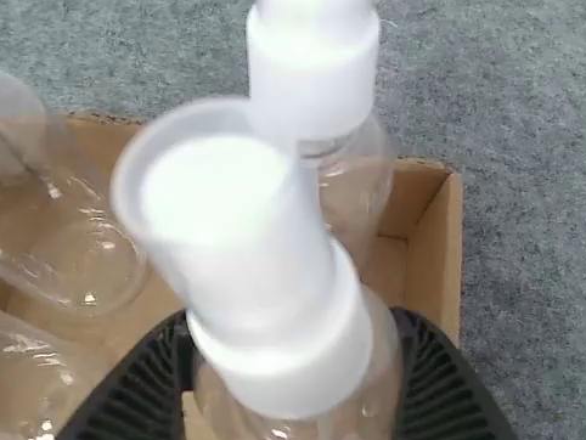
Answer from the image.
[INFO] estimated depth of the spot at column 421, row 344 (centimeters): 11.5
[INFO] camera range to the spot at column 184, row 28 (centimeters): 30.5
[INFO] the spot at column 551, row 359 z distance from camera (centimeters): 21.6
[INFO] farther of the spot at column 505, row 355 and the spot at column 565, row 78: spot at column 565, row 78
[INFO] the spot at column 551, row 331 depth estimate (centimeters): 22.0
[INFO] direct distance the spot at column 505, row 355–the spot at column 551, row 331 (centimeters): 2.2
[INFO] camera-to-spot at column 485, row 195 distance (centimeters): 24.5
